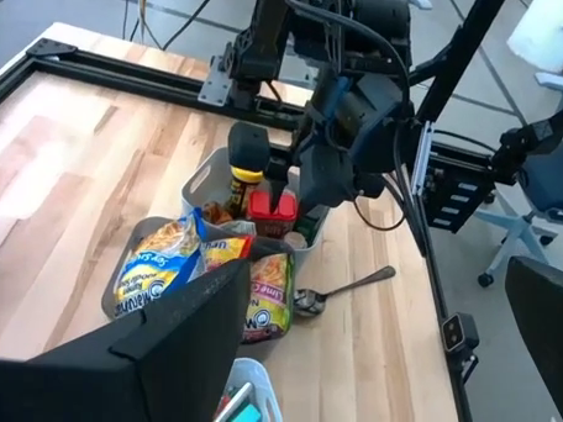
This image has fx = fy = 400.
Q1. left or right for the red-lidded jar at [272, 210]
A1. Left.

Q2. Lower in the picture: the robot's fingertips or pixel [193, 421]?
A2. Pixel [193, 421].

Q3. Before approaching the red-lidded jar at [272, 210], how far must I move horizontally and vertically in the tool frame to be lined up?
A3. Left: 10.3 cm and down: 13.0 cm.

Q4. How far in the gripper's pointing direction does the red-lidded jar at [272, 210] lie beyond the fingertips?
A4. ~38.7 cm.

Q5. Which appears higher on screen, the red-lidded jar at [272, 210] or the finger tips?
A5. The red-lidded jar at [272, 210].

